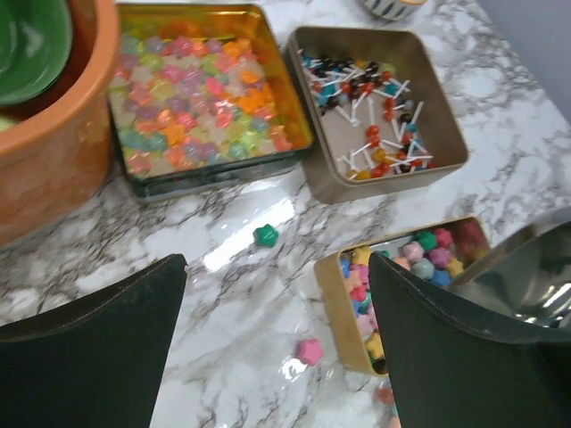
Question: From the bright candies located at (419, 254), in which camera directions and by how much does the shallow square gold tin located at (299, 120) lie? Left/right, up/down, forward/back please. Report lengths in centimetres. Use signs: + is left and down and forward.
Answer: (+13.4, -13.8, -3.2)

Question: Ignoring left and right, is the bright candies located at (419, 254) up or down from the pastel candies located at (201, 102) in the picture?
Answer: down

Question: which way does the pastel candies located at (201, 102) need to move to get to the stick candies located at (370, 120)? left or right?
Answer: right

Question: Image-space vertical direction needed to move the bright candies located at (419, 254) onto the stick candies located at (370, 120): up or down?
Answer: up

